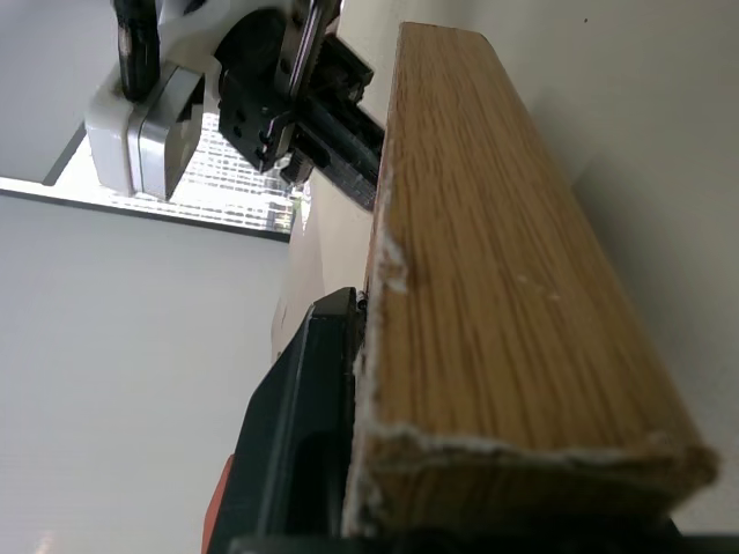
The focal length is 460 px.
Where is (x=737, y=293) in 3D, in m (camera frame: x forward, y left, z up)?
(0.092, -0.075, -0.003)

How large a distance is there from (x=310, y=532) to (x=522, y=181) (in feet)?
0.21

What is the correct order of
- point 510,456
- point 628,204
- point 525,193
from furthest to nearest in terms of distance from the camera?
point 628,204 > point 525,193 > point 510,456

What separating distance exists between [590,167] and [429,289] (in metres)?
0.10

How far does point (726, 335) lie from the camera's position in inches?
3.65

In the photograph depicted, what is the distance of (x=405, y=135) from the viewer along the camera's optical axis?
88 millimetres

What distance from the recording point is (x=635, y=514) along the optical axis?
2.08 inches

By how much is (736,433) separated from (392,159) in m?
0.09

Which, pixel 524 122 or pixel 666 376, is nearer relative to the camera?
pixel 666 376

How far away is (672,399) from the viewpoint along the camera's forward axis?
5.5 cm

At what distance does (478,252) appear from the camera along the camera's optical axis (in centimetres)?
6.4

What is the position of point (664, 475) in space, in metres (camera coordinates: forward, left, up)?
(0.049, -0.032, -0.022)

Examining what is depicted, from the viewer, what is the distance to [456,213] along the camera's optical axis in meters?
0.07

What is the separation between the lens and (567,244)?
69mm

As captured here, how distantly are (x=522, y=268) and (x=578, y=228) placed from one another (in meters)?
0.02

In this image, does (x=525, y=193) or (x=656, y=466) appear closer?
(x=656, y=466)

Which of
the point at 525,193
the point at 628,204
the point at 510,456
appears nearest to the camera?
the point at 510,456

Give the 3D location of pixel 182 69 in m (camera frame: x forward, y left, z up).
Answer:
(0.145, 0.060, 0.066)

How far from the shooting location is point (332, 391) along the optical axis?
0.213 feet

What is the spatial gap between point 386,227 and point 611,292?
3.3cm

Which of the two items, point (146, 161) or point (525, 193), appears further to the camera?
point (146, 161)

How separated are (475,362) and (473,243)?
0.75 inches

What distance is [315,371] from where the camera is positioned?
6.8 centimetres
